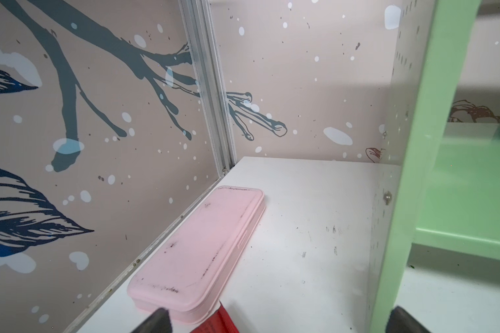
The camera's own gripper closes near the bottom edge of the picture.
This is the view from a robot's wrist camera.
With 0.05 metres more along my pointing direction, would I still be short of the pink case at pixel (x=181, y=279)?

yes

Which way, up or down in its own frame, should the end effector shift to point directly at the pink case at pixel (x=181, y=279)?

down

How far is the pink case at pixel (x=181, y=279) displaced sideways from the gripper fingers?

left 0.098 metres

